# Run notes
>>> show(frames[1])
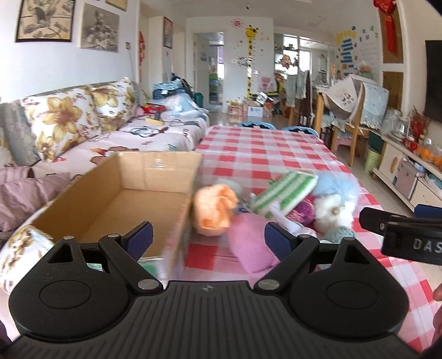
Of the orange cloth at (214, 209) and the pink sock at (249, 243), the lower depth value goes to the pink sock.
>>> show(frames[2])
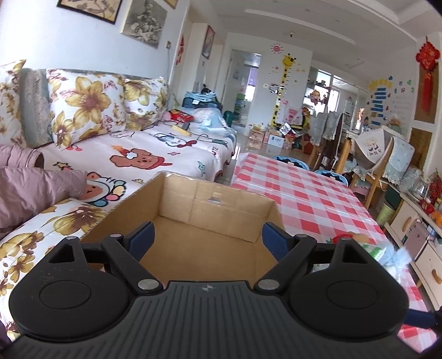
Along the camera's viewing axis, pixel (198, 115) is 1.781 m out.
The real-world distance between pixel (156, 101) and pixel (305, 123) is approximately 3.329 m.
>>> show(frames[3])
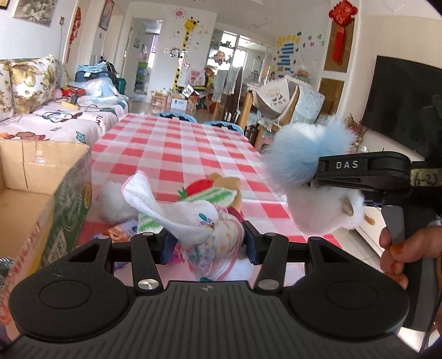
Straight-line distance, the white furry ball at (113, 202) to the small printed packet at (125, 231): 0.059 m.
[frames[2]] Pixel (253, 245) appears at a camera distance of 0.319 m.
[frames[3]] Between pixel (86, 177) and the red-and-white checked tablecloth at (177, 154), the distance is 0.312 m.
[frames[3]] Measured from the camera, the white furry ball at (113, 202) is 0.260 m away.
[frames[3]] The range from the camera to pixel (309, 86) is 1.646 m.
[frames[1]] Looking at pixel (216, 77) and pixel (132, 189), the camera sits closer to pixel (132, 189).
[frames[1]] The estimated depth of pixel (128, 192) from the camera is 0.403 m.
